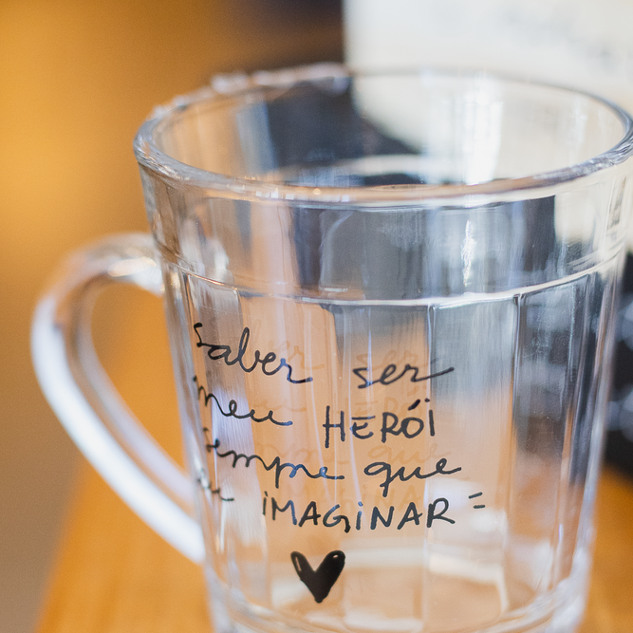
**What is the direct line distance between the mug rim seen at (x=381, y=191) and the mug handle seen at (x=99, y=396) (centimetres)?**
approximately 8.4 cm

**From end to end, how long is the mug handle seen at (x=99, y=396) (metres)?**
approximately 0.056 m

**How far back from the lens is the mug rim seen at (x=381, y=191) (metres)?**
approximately 0.280 m

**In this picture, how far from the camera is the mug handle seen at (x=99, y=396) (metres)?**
approximately 0.341 m

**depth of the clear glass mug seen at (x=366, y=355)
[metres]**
approximately 0.291 m

